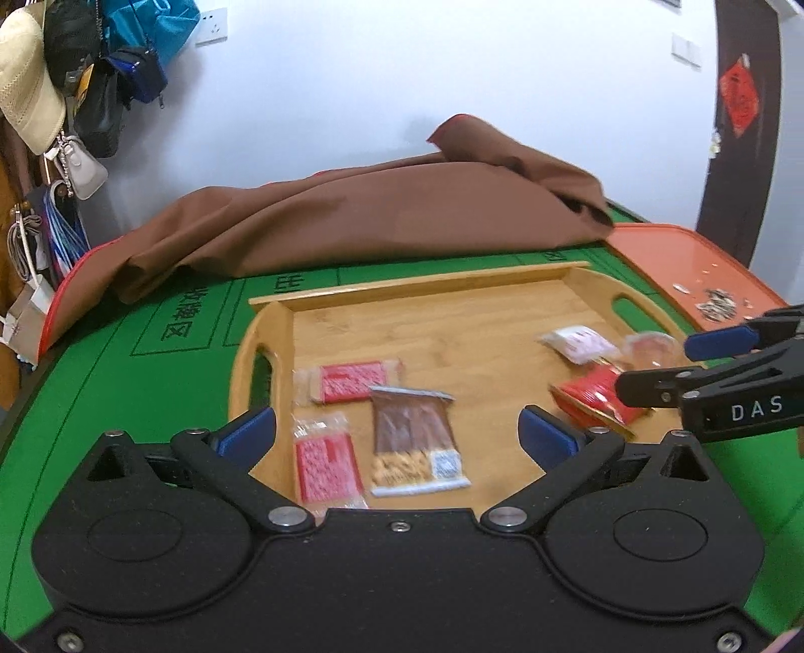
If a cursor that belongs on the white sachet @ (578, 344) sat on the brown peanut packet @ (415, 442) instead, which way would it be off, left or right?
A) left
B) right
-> A
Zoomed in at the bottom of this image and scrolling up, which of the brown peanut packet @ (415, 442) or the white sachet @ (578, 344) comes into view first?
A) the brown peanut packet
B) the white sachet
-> A
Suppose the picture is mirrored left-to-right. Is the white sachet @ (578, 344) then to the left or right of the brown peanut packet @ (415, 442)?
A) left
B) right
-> A
